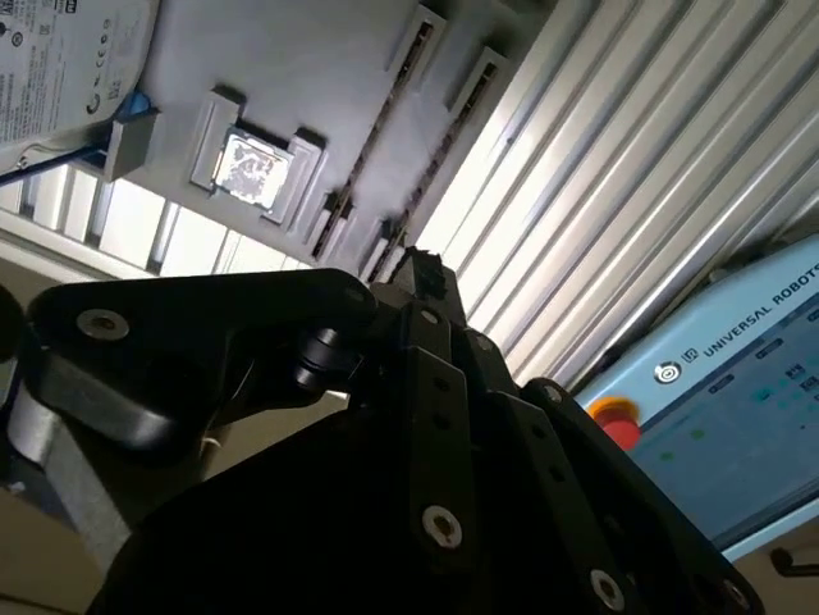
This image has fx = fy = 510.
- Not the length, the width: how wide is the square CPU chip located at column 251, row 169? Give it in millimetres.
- 36 millimetres
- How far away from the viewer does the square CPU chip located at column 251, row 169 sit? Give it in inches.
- 10.9 inches
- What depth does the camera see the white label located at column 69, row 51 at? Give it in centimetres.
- 19.8 centimetres
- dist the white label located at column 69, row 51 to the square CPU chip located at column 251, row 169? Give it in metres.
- 0.096 metres
